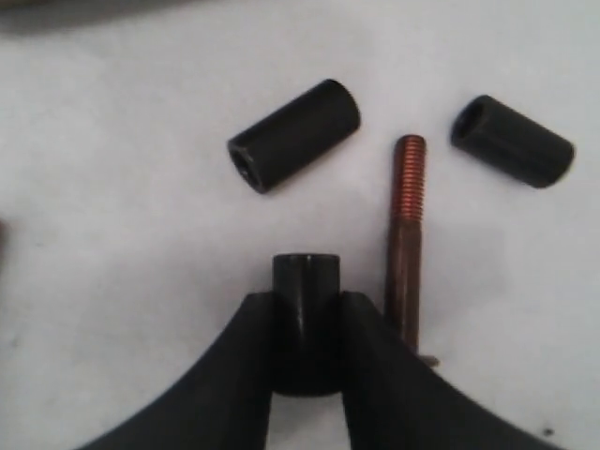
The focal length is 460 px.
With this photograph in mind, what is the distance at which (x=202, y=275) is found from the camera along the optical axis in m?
0.128

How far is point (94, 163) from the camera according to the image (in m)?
0.124

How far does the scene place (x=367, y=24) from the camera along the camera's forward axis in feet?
0.487

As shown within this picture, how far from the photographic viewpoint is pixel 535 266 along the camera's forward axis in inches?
6.09

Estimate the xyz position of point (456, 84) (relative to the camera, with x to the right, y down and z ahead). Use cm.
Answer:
(5.1, -4.0, 15.4)

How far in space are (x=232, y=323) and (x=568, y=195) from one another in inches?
4.98

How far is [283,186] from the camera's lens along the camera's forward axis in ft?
0.446

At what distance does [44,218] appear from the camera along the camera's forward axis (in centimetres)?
11.9

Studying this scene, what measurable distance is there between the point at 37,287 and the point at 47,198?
2.3 cm

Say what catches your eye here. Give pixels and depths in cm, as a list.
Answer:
- black sleeve (307, 281): 10.8 cm
- copper bolt (407, 234): 13.5 cm

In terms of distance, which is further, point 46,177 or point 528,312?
point 528,312

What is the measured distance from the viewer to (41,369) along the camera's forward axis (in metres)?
0.116

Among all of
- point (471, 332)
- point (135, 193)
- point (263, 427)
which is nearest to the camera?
point (263, 427)

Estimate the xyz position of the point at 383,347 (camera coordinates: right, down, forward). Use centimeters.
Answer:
(1.6, 2.7, 8.8)

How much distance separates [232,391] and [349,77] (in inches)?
4.04

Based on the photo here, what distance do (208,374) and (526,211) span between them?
0.122m

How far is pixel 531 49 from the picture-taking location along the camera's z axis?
0.163 meters

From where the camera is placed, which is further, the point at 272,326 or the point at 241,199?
the point at 241,199
